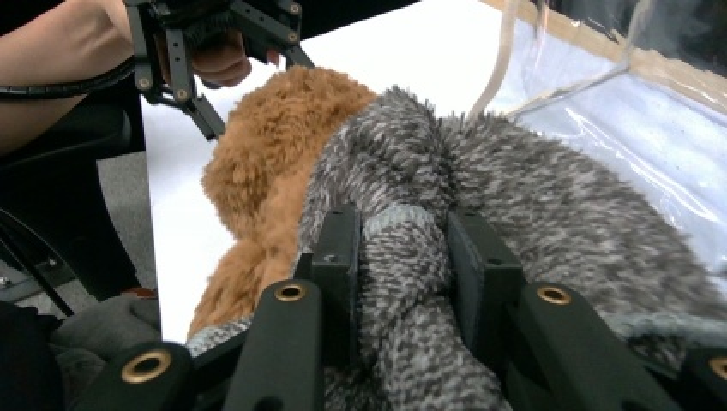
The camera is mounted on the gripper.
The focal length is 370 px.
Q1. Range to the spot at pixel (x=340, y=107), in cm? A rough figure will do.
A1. Estimated at 21 centimeters.

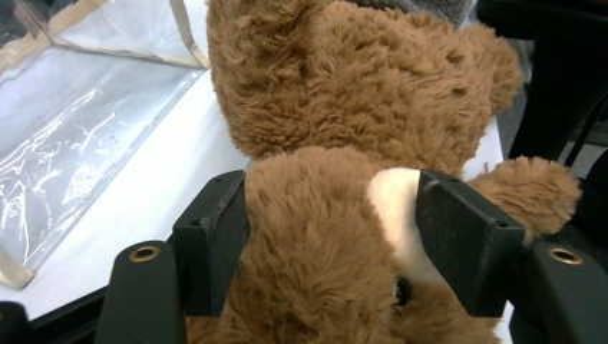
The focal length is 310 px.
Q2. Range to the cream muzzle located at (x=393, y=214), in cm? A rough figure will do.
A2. Estimated at 10 centimeters.

